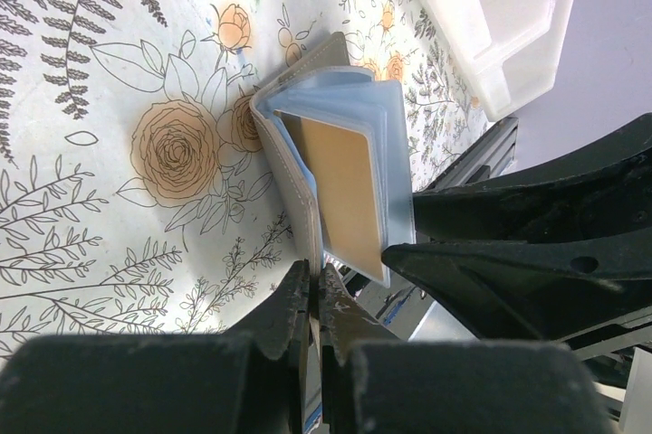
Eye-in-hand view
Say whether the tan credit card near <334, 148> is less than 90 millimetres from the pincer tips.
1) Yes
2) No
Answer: 1
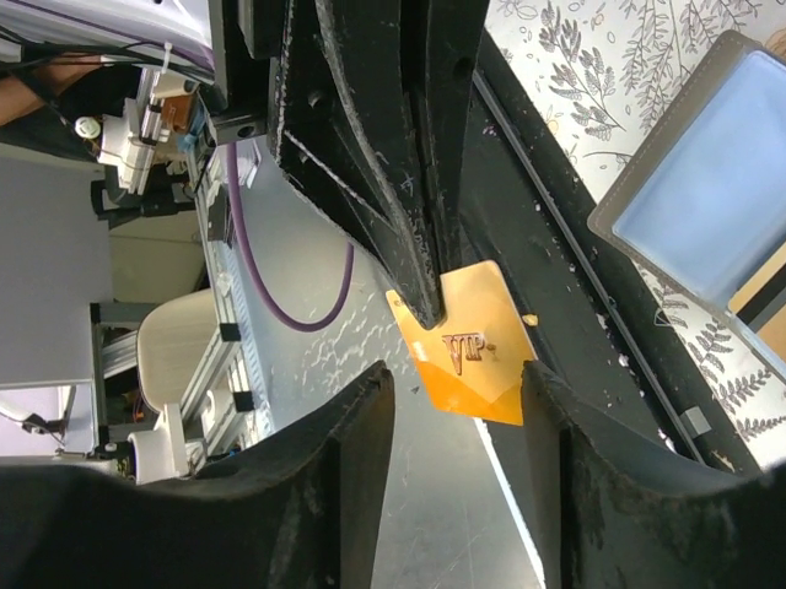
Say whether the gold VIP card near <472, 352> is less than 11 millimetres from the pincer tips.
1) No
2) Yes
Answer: 1
